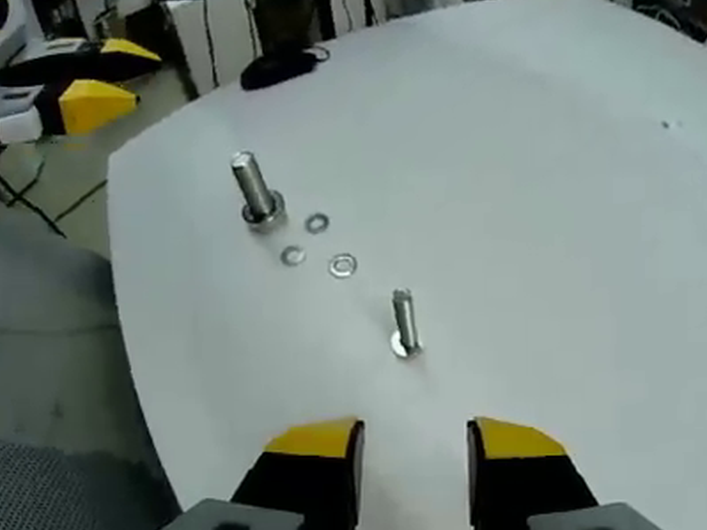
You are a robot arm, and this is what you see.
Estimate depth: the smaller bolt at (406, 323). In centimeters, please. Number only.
19.6
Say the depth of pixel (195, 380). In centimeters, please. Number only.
23.5
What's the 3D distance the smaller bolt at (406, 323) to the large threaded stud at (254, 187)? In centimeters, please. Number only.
15.3
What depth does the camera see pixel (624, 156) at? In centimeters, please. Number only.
28.8
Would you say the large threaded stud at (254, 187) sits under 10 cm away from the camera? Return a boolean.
False
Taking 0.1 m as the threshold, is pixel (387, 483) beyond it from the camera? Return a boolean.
True
